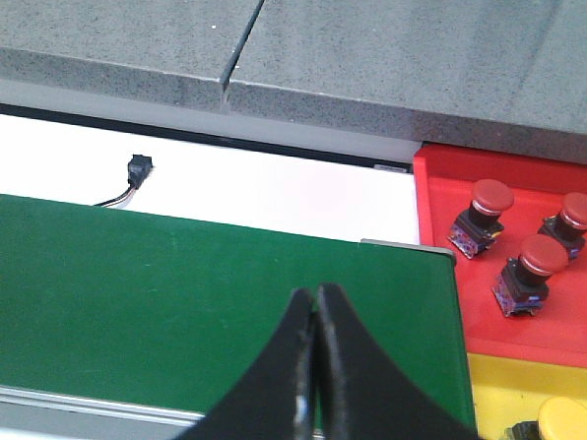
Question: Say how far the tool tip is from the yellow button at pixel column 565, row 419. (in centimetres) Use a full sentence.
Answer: The yellow button at pixel column 565, row 419 lies roughly 26.0 centimeters from the fingertips.

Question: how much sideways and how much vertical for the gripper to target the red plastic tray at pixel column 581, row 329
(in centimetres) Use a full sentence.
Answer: To center the red plastic tray at pixel column 581, row 329 on the tool axis, the gripper moves 23.4 centimeters to the right and 19.5 centimeters down.

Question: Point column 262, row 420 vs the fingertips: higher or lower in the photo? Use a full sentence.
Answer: In the photo, point column 262, row 420 appears lower than the fingertips.

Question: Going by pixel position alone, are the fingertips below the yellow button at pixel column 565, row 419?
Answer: No.

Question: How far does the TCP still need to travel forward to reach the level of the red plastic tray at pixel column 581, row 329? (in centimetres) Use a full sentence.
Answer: The forward distance from the fingertips along the gripper's pointing direction to the red plastic tray at pixel column 581, row 329 is 26.8 centimeters.

